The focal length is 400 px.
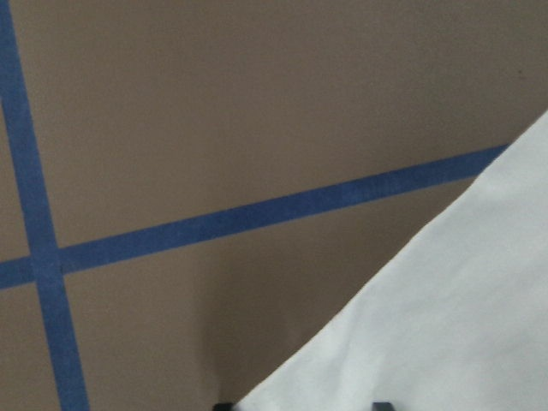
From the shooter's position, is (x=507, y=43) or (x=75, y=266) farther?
(x=507, y=43)

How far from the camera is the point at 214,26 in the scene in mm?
162

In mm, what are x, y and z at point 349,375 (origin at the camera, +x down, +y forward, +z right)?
(64, 153, 29)

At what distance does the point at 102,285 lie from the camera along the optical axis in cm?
15.0

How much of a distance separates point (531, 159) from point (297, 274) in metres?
0.109

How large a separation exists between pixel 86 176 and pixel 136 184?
0.019m

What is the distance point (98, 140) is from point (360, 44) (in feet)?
0.371

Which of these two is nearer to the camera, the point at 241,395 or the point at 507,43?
the point at 241,395

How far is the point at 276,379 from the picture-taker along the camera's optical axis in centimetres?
15.0

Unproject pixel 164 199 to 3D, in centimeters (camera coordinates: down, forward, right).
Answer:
(-0.3, 15.4, -4.2)

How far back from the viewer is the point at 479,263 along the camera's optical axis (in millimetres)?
161

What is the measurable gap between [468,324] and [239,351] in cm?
9.1

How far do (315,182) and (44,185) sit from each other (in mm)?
104

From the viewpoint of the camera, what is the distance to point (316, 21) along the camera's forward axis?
0.543 ft

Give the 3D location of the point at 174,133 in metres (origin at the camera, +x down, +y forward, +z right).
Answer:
(-0.029, 0.157, -0.039)

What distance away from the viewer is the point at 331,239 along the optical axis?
158 mm

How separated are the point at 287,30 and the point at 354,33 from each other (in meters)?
0.028

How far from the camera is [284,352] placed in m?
0.153

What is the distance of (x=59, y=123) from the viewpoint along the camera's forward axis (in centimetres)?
15.4

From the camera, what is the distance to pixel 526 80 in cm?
17.1
